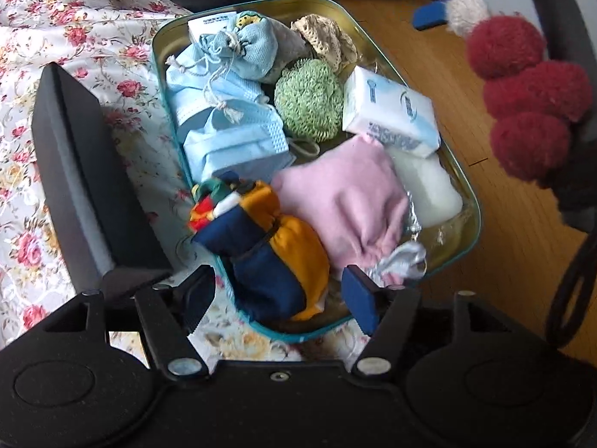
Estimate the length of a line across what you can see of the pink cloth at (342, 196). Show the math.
Real size ≈ 7.7 cm
Edges: (323, 154), (373, 265)
Size in pixels = √((373 - 323)² + (265 - 154)²) = 122 px
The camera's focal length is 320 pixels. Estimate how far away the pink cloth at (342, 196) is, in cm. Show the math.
Depth = focal length · real size / size in pixels = 320 · 7.7 / 122 = 20.2 cm
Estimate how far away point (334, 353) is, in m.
0.207
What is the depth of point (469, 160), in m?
0.733
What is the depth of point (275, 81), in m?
0.237
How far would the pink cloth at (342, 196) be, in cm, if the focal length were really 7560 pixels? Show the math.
Depth = focal length · real size / size in pixels = 7560 · 7.7 / 122 = 477.1 cm
